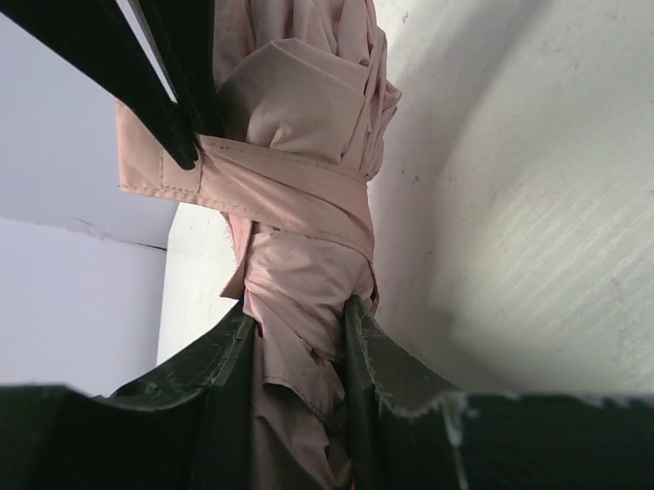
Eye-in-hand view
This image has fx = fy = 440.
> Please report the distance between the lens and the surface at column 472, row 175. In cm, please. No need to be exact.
14
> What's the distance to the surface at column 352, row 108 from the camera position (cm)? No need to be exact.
13
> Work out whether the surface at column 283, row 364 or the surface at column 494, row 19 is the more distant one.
surface at column 494, row 19
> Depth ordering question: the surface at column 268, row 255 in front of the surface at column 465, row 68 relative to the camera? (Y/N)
Y
